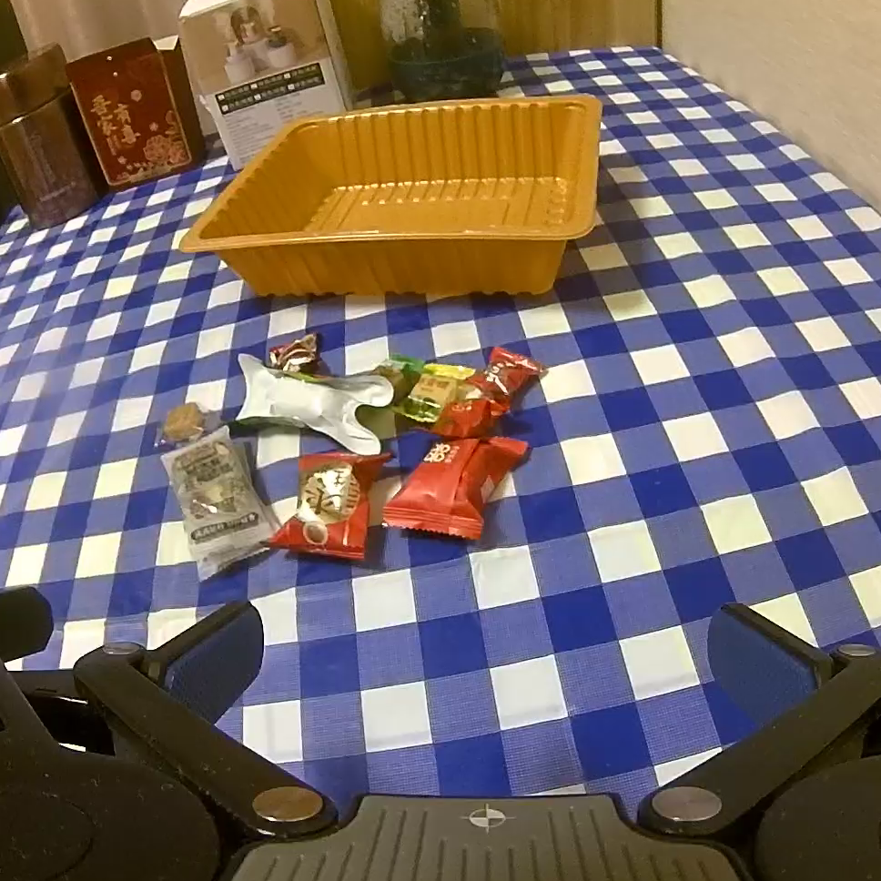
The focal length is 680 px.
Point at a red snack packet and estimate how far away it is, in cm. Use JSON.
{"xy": [329, 523], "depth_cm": 30.9}
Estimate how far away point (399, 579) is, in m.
0.31
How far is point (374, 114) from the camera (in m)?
0.53
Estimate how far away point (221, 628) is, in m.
0.11
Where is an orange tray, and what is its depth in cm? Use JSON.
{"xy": [450, 199], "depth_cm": 53.2}
